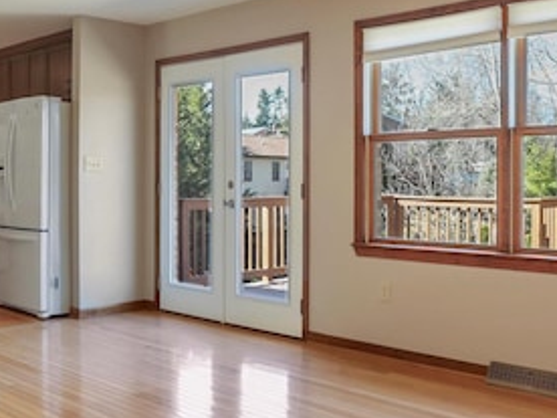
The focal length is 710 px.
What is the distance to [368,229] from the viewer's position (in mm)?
4654

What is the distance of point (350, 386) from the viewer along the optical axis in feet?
12.9

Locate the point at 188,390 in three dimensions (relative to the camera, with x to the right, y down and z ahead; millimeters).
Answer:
(-486, 965, 3857)

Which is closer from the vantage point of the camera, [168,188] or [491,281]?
[491,281]

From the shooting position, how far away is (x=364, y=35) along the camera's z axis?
459 cm

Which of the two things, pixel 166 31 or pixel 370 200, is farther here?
pixel 166 31

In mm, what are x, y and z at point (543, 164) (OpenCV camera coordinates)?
(1469, -254, 4008)

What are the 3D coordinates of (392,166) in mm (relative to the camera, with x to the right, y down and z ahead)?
(728, -280, 4605)

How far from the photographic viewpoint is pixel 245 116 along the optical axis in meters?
5.36

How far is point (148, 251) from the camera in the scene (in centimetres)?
613

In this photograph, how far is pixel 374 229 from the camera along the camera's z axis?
4.66 meters

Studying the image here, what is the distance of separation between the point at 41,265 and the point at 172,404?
98.1 inches

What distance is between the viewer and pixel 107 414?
11.3 ft

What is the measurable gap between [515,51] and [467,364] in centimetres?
180

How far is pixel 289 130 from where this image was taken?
506 centimetres

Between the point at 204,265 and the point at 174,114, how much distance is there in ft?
4.24

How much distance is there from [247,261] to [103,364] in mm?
1457

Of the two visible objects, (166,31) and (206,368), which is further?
(166,31)

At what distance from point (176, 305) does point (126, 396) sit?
2190mm

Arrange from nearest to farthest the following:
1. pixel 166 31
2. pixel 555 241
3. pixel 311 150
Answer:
pixel 555 241 → pixel 311 150 → pixel 166 31

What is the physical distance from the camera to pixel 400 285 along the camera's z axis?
4474 millimetres

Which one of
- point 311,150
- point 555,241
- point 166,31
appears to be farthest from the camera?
point 166,31

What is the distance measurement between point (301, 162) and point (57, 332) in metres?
2.18
